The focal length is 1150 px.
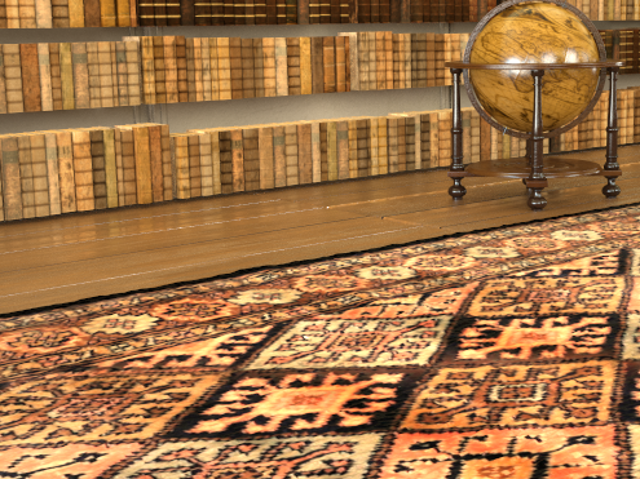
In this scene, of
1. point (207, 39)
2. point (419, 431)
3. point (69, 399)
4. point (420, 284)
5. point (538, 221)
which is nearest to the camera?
point (419, 431)

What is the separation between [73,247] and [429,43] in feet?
14.7

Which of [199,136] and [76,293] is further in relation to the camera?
[199,136]

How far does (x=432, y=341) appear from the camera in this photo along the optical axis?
447cm

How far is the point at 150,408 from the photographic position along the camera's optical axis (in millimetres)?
3819

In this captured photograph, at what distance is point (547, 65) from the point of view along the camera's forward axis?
7.39 m

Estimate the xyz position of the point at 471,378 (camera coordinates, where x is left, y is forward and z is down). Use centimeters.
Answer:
(-53, 400, 49)

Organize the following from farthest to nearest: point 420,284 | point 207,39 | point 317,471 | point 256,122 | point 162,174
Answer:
1. point 256,122
2. point 207,39
3. point 162,174
4. point 420,284
5. point 317,471

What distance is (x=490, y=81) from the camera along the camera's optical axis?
777 centimetres

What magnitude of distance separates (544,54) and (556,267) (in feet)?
7.61

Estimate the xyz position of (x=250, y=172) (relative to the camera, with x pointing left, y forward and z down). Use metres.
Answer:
(0.52, 8.67, -0.51)

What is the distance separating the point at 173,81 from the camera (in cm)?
869

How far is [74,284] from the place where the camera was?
19.1ft

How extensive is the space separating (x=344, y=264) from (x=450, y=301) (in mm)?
990

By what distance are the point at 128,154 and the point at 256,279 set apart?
107 inches

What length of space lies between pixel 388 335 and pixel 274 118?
558 centimetres

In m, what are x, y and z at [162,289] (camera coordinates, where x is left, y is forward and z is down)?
(0.75, 5.53, 0.24)

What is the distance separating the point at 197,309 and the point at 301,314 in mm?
482

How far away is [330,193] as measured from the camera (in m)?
8.70

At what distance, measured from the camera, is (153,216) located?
7.85m

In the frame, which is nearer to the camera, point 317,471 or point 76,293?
point 317,471

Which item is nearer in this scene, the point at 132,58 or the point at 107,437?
the point at 107,437

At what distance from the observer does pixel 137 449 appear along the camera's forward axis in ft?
11.3
